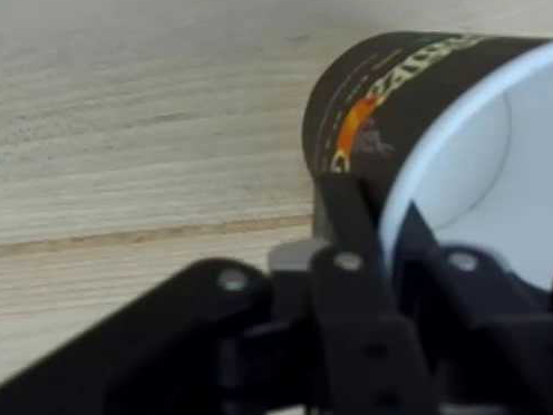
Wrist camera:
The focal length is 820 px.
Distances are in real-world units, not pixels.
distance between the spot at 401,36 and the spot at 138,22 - 81 millimetres
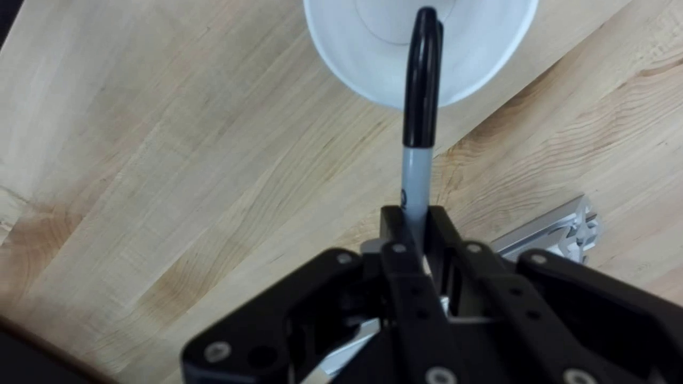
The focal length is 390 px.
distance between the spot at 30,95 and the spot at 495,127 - 348 millimetres
